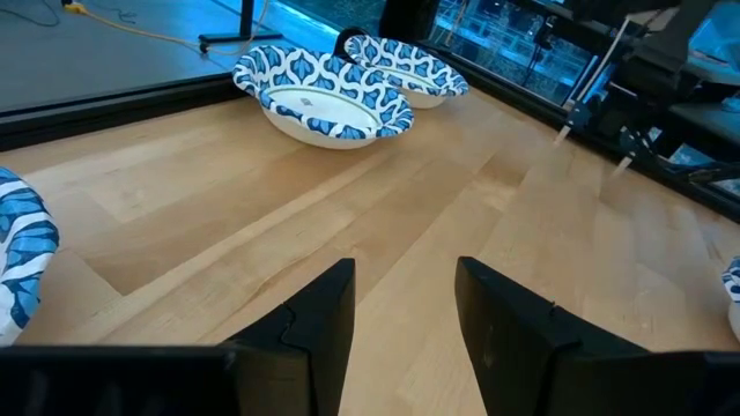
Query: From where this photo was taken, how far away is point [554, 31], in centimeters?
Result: 109.5 cm
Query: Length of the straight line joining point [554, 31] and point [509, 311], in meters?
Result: 1.268 m
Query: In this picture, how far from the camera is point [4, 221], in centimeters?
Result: 16.2 cm
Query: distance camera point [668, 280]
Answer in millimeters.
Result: 378 mm
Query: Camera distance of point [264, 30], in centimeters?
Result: 303.5 cm
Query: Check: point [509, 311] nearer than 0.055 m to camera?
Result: no
